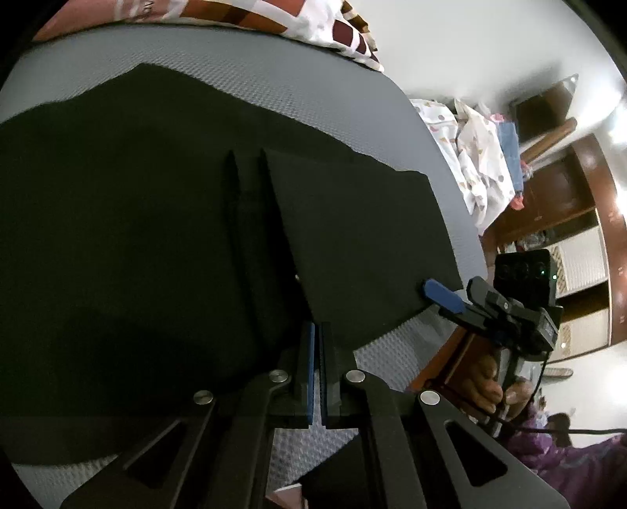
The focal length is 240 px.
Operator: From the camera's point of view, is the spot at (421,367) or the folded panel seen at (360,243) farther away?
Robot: The spot at (421,367)
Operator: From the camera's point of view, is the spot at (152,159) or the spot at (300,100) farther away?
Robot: The spot at (300,100)
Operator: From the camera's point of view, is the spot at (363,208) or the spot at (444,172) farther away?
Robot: The spot at (444,172)
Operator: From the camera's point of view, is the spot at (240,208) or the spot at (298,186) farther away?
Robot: The spot at (298,186)
